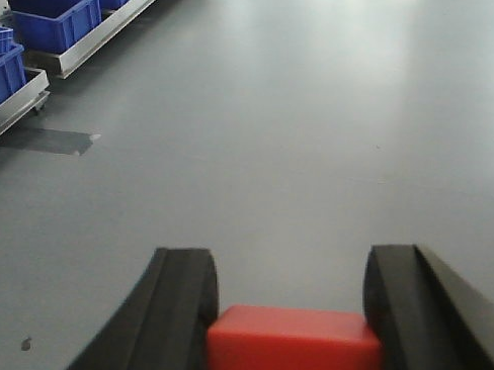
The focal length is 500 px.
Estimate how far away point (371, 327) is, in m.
0.10
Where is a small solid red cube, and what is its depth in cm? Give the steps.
Location: (271, 355)
Endpoints: (208, 354), (380, 354)
Size in the image = 380 − 208 = 172 px
Physical size ≈ 3.3 cm
Depth = focal length × physical size / size in the image = 500 × 3.3 / 172 = 9.6 cm
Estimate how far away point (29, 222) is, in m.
1.59
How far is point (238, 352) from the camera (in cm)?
9.7
